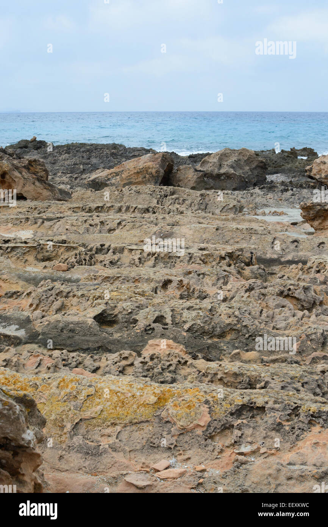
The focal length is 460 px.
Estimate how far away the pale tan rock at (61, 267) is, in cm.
623.4
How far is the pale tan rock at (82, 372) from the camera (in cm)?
367.6
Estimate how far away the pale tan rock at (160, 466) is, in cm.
271.1
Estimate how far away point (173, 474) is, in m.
2.623
